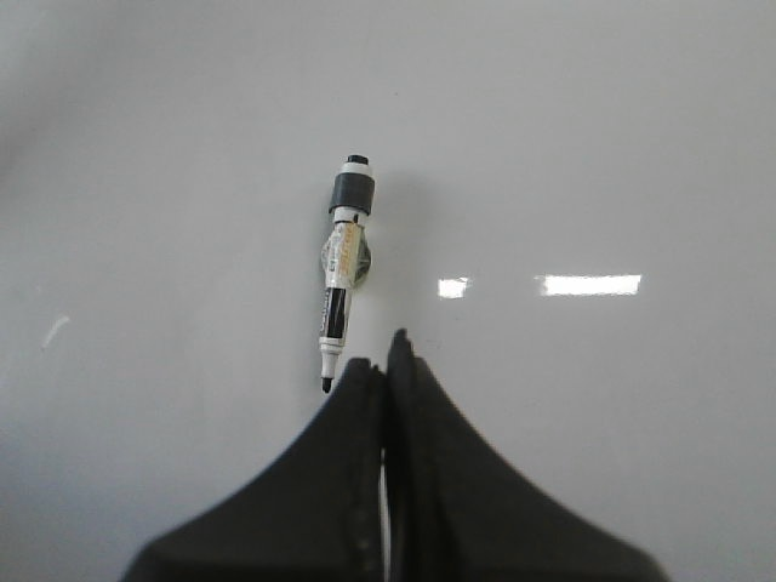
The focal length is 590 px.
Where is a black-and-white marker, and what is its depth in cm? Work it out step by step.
Location: (341, 273)
Edge pixels: (342, 346), (351, 155)
Apparent size = √((351 − 342)² + (346 − 155)²) = 191 px
True size ≈ 11.3 cm
Distance from the camera = focal length × true size ÷ apparent size = 590 × 11.3 ÷ 191 = 34.9 cm
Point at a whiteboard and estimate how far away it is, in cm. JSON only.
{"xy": [606, 146], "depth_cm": 37.9}
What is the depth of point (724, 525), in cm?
34.4
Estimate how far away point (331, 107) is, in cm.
38.4
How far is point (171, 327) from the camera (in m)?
0.36
